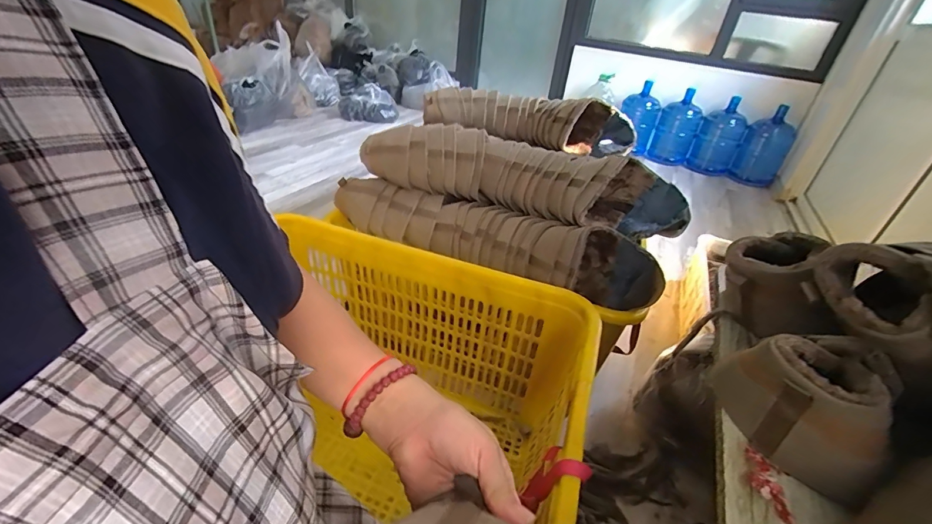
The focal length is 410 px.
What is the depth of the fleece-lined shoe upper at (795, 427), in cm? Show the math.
Edges: (714, 394), (897, 394)
Actual size ≈ 17.0 cm
Size in the image = 897 − 714 = 183 px
Depth = focal length × actual size / size in the image = 410 × 17.0 / 183 = 38.1 cm
